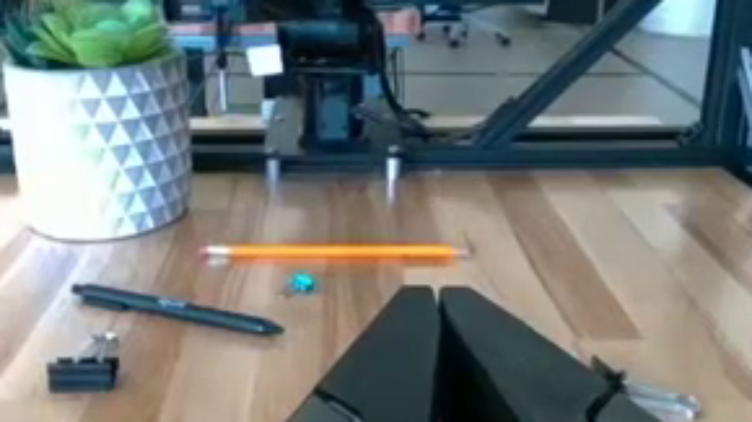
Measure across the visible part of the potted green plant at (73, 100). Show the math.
Actual size: about 12.6 cm
Endpoints: (7, 110), (185, 84)
Size in the image = sqrt((185 - 7)^2 + (110 - 84)^2) = 180 px
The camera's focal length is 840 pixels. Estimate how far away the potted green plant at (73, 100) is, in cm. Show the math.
Depth = focal length * actual size / size in the image = 840 * 12.6 / 180 = 58.8 cm
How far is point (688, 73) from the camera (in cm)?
485.3
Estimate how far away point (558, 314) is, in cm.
51.5
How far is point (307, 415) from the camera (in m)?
0.070
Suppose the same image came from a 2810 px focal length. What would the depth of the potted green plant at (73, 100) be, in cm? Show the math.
Depth = focal length * actual size / size in the image = 2810 * 12.6 / 180 = 196.7 cm
